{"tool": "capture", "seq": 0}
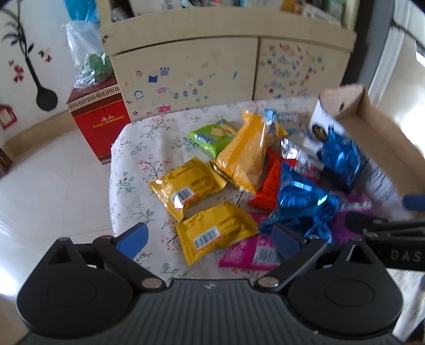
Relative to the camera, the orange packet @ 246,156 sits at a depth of 9.9 inches.
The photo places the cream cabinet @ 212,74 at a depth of 13.2 inches.
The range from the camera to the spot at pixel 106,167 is 26.6 inches.
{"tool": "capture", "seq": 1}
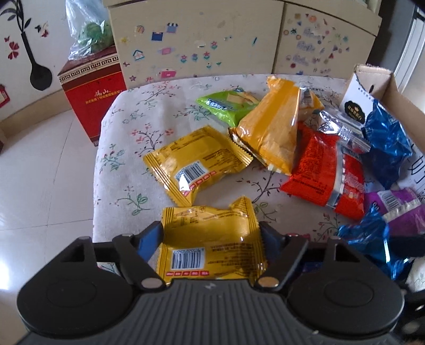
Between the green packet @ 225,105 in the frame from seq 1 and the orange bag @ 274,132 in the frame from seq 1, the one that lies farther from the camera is the green packet.
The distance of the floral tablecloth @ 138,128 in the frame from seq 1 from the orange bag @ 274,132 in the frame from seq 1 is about 6.3 inches.
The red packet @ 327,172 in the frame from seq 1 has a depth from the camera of 6.3 inches.
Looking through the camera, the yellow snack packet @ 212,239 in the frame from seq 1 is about 4.9 inches away.
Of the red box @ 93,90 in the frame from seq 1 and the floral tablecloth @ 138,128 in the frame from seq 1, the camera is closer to the floral tablecloth.
